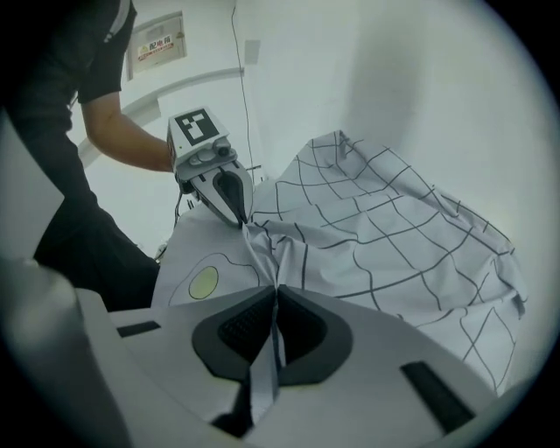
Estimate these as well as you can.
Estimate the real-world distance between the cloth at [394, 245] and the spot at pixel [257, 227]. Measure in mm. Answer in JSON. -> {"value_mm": 195}
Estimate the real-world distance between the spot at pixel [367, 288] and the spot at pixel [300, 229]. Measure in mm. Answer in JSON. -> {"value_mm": 110}
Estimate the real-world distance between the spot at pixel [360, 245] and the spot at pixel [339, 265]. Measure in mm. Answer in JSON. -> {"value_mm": 41}
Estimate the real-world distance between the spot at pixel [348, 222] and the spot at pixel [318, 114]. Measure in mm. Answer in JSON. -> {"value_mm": 487}
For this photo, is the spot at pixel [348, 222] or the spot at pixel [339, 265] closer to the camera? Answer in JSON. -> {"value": "spot at pixel [339, 265]"}
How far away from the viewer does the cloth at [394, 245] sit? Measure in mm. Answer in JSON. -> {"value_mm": 140}
